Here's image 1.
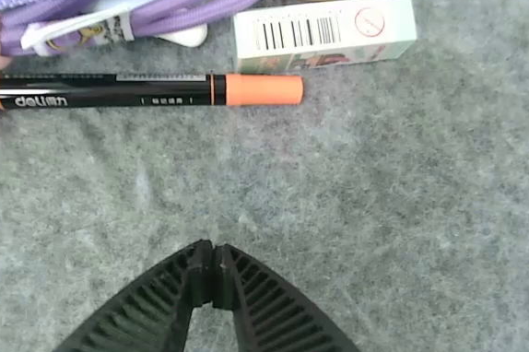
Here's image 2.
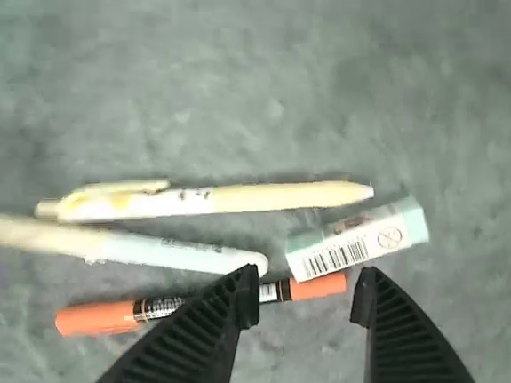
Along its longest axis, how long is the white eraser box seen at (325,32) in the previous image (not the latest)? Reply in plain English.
Best guess, 2.4 inches.

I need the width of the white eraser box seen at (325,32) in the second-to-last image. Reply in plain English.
Best guess: 0.8 inches.

